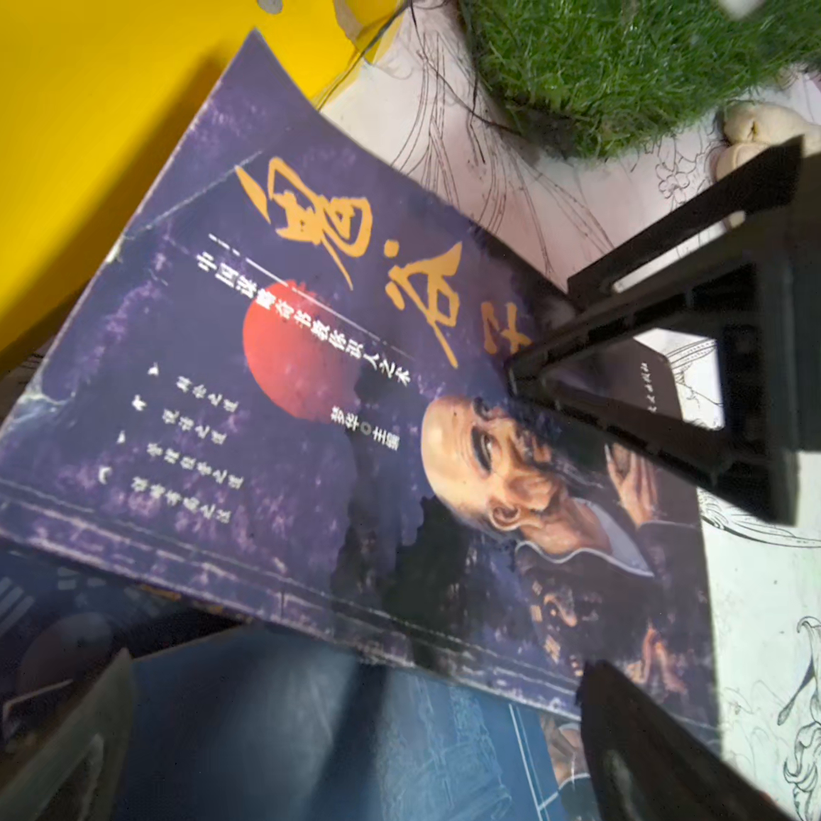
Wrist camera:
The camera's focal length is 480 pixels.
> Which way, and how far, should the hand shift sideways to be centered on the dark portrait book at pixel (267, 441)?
left by 2.2 centimeters
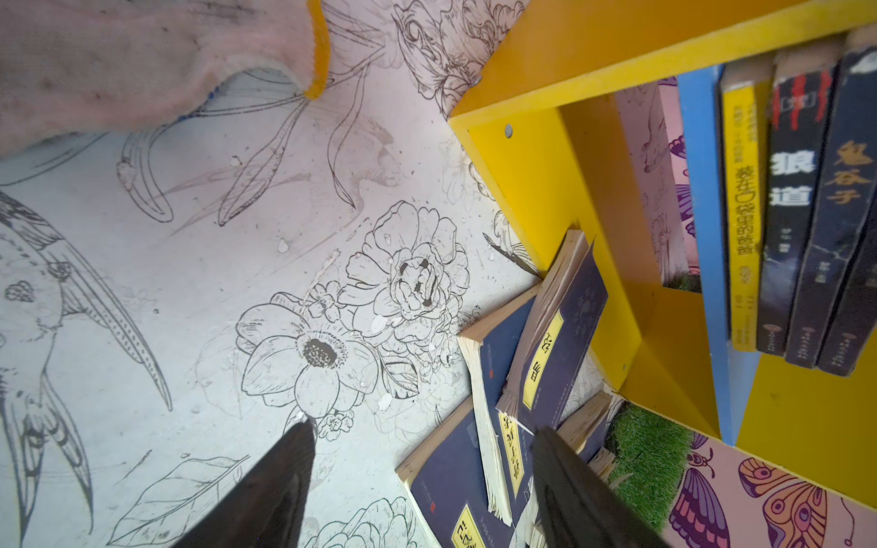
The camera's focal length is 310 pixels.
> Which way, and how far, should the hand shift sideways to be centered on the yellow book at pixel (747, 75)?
right by 11.9 centimeters
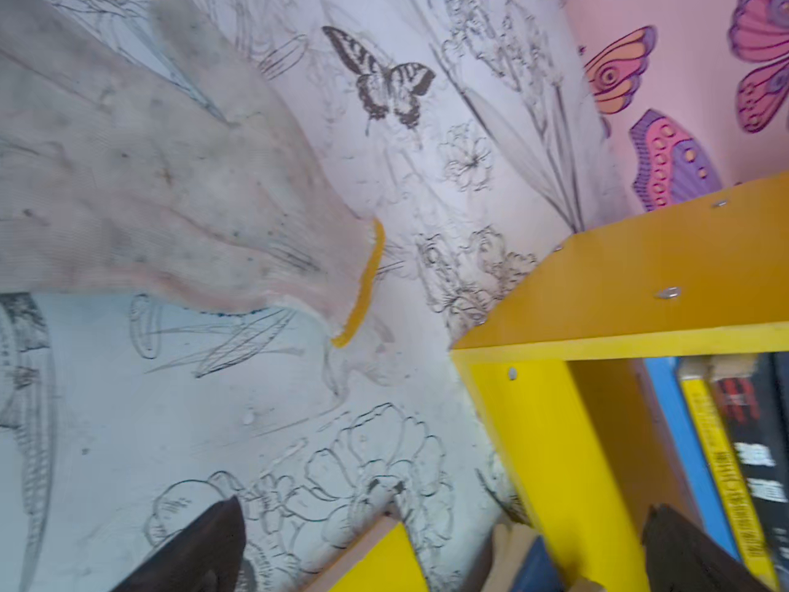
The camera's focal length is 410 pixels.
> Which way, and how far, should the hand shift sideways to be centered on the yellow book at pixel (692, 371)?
right by 10.9 centimeters
